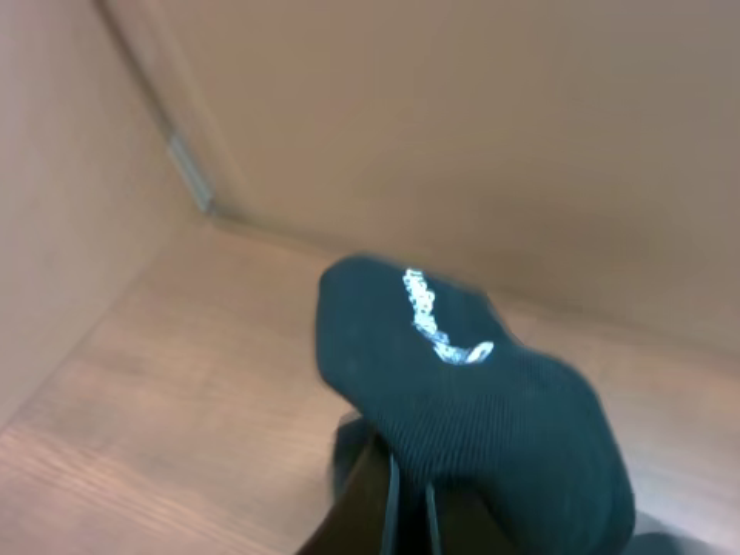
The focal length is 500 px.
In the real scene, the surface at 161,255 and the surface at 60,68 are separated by 296 mm, point to point.
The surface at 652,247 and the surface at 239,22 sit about 468 mm from each other.
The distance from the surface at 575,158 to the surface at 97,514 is 614 mm.
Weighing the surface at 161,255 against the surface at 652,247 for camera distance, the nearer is the surface at 652,247.
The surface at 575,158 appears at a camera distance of 441 mm.
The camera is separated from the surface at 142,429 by 621 mm.
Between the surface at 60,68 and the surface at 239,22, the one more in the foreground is the surface at 239,22.
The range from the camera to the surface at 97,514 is 563 mm.
